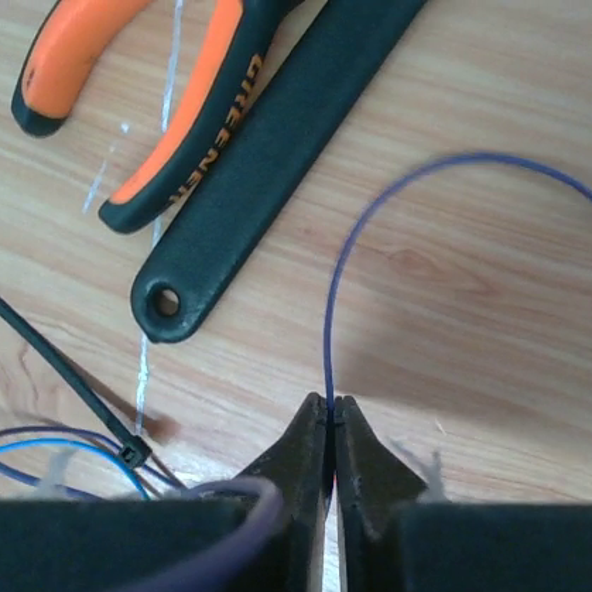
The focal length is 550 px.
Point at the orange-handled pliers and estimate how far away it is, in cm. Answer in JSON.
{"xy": [77, 28], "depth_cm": 14.3}
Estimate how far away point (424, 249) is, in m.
0.146
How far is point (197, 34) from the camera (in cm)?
15.0
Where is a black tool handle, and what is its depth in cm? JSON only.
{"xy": [215, 232], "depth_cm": 15.1}
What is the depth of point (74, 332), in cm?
18.1
